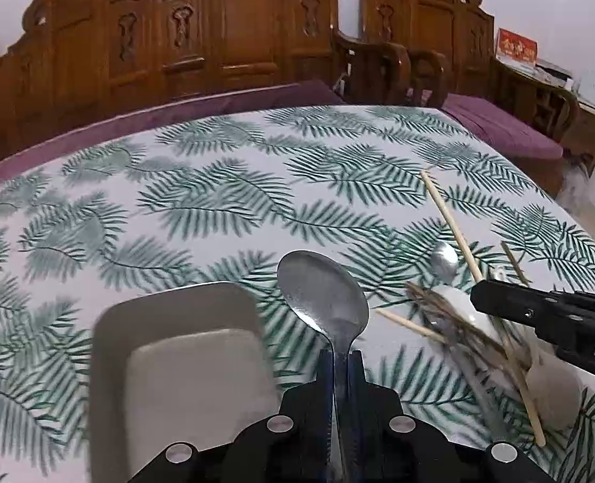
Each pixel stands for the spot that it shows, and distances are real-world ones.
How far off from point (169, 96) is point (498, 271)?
3.982 ft

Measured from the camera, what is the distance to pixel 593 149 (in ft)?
3.685

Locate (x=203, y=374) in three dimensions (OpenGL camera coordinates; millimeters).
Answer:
(-71, -96, -220)

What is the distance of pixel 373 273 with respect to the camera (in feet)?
0.983

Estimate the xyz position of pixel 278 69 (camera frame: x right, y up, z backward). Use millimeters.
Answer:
(-89, 664, -1141)

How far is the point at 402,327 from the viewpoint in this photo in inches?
9.96

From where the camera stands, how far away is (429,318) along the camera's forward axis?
0.838ft

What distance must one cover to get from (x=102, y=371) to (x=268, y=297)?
15.2 centimetres

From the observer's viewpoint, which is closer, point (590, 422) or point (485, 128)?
point (590, 422)

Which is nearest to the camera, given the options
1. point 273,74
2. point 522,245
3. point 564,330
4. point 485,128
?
point 564,330

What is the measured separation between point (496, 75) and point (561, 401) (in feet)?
5.229

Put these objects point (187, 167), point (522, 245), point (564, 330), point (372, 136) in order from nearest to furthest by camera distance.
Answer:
point (564, 330)
point (522, 245)
point (187, 167)
point (372, 136)

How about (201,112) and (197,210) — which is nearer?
(197,210)

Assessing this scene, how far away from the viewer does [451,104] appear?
3.489 ft

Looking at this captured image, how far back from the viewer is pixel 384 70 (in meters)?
0.786

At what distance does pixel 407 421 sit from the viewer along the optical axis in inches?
2.85

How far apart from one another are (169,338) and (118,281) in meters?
0.102

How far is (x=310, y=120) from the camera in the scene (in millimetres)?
589

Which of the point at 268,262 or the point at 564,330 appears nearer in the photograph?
the point at 564,330

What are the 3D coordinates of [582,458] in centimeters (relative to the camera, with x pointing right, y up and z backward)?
(22.5, -17.0, -14.0)

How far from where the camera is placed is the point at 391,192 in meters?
0.405

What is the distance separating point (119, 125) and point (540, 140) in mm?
1477

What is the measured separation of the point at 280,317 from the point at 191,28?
1.212m
